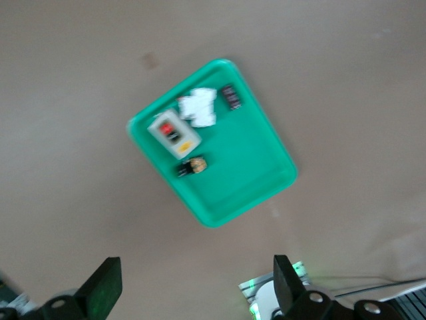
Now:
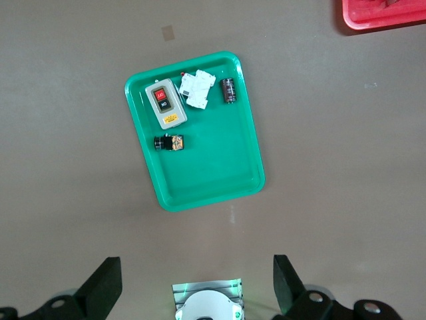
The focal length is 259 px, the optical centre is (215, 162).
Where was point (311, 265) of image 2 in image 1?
[366, 229]
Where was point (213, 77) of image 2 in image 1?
[211, 90]
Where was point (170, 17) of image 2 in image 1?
[145, 44]
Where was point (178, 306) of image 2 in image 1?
[250, 299]
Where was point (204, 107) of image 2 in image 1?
[212, 123]
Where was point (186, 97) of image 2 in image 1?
[191, 120]
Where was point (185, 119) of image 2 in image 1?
[199, 141]
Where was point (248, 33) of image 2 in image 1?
[231, 28]
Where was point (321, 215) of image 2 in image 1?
[362, 181]
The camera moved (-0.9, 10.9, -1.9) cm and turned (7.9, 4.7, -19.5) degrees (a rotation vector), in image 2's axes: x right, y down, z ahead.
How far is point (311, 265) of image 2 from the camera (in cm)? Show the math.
In image 1: (366, 229)
Lens distortion: small
Without the rotation = (366, 229) rotated by (-7.9, -4.7, 19.5) degrees = (310, 310)
Parallax in y = 310 − 265 = 45 px
Pixels from centre = 310 − 162 = 148 px
Depth = (focal length × move down − pixels from centre × move ahead) ÷ parallax = (259 × 10.9 − 148 × (-1.9)) ÷ 45 = (2823.1 − (-281.2)) ÷ 45 = 3104.3 ÷ 45 = 69.0 cm
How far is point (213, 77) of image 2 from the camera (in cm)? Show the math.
In image 1: (211, 90)
Lens distortion: small
Without the rotation = (211, 90) rotated by (-7.9, -4.7, 19.5) degrees = (208, 126)
Parallax in y = 126 − 77 = 49 px
Pixels from centre = 126 − 162 = -36 px
Depth = (focal length × move down − pixels from centre × move ahead) ÷ parallax = (259 × 10.9 − (-36) × (-1.9)) ÷ 49 = (2823.1 − 68.4) ÷ 49 = 2754.7 ÷ 49 = 56.2 cm
